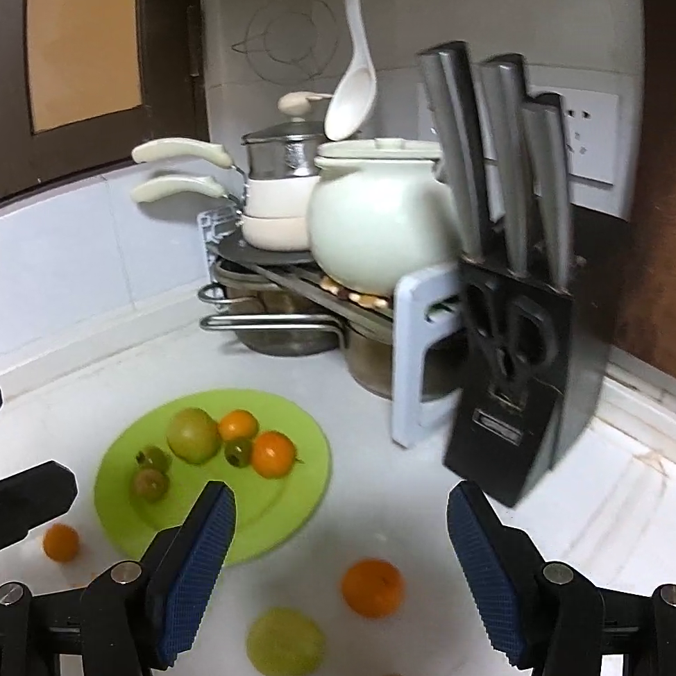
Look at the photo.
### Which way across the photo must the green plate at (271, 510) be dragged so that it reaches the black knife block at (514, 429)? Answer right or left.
right

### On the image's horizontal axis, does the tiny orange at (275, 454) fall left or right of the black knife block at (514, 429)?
left

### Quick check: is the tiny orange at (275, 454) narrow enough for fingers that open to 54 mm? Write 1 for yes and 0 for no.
1

